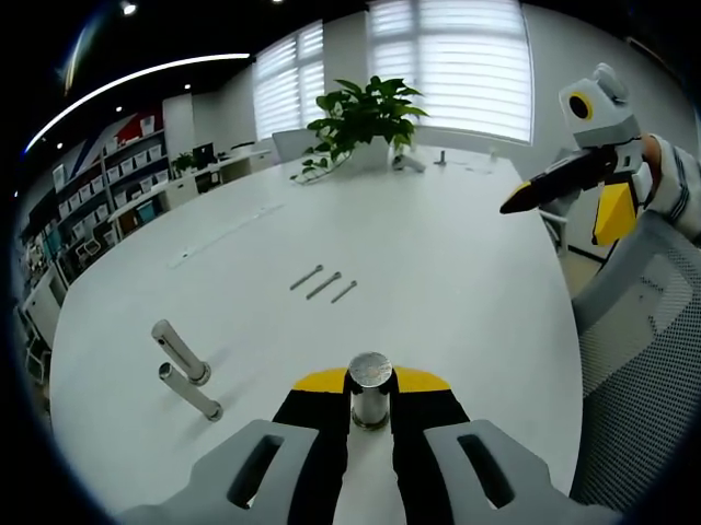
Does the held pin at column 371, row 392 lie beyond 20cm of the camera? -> no
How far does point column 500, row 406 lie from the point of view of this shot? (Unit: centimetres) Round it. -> 13cm
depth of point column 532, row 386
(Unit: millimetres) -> 135mm
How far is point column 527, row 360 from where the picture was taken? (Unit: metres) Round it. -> 0.16m
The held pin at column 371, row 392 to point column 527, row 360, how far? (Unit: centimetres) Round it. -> 15cm
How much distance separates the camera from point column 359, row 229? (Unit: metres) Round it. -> 0.37m
